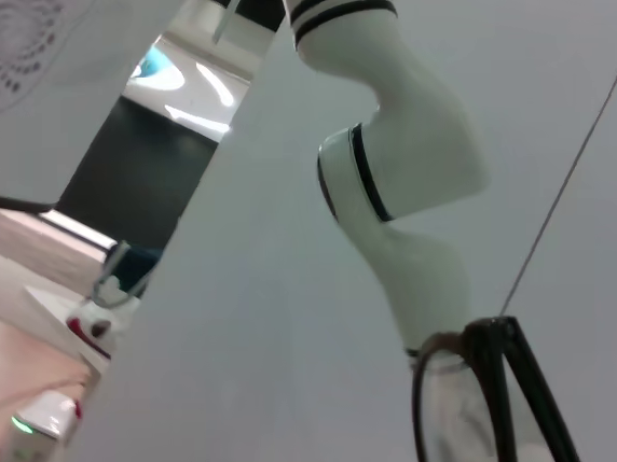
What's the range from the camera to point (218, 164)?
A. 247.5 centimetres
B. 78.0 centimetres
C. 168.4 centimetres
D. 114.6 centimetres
B. 78.0 centimetres
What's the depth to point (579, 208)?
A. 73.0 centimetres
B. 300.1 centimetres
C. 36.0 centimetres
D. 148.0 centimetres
A. 73.0 centimetres
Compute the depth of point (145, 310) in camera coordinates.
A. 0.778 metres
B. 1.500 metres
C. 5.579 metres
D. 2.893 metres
A. 0.778 metres
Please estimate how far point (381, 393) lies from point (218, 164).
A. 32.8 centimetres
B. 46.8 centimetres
A. 32.8 centimetres
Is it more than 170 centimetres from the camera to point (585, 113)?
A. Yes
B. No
B. No
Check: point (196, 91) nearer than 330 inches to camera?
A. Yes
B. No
A. Yes
